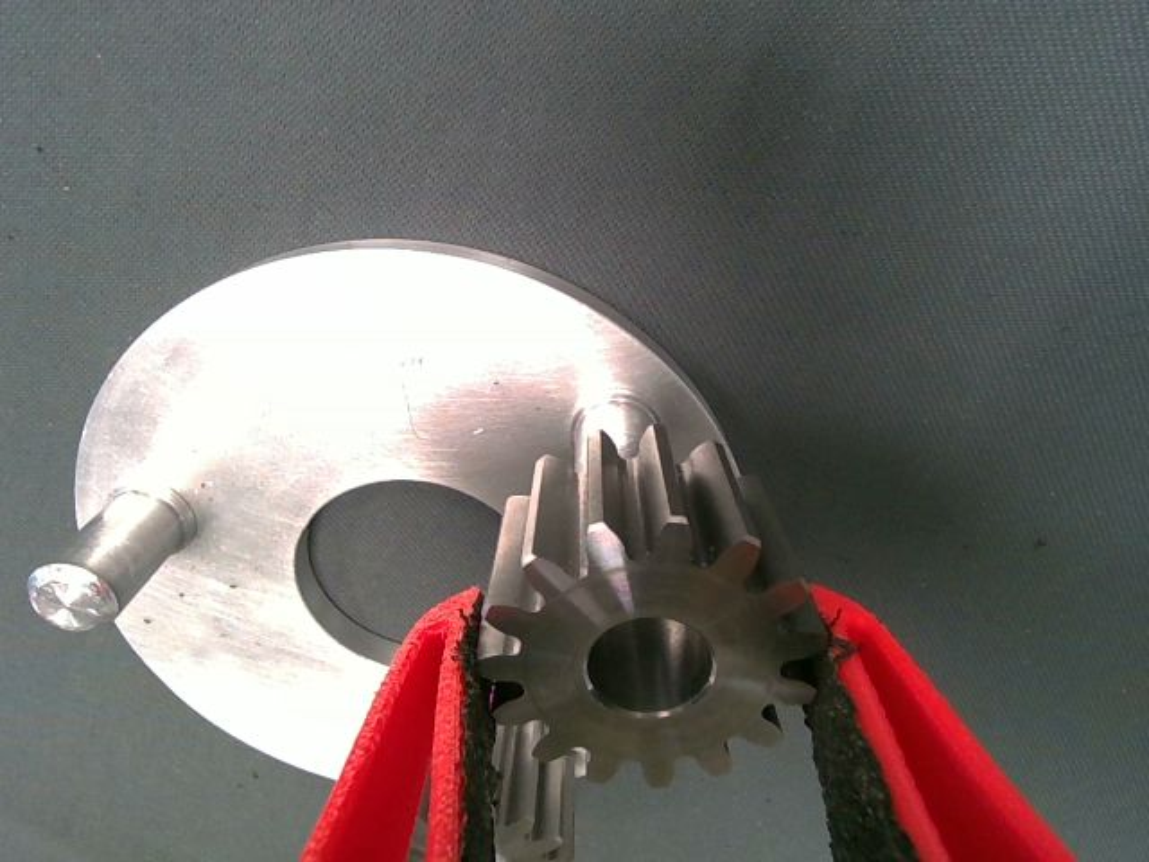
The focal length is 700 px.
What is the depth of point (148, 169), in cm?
11.0
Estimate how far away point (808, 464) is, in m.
0.13
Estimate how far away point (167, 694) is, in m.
0.17
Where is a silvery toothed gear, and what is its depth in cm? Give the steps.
Position in the image: (656, 642)
Edge pixels: (544, 457), (716, 772)
Apparent size = √((716 - 544)² + (772 - 457)²) = 359 px
Real size ≈ 4.7 cm
Depth = focal length × real size / apparent size = 700 × 4.7 / 359 = 9.2 cm
